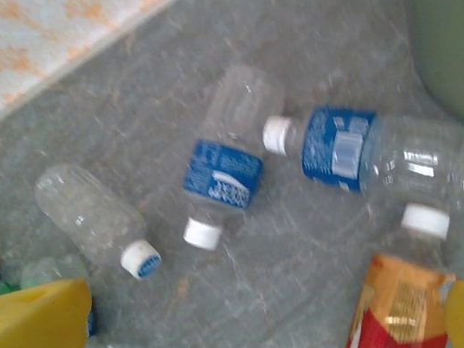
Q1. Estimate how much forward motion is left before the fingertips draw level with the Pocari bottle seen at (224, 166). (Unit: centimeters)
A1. approximately 19.3 centimeters

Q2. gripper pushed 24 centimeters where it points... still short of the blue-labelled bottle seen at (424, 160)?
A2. nope

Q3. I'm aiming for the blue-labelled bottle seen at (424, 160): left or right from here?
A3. right

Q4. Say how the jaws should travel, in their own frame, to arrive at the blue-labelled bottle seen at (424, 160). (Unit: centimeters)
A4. 10.2 centimeters right, 2.5 centimeters down, 14.0 centimeters forward

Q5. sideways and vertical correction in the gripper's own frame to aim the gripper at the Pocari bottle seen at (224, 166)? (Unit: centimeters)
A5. 3.6 centimeters left, 5.5 centimeters down

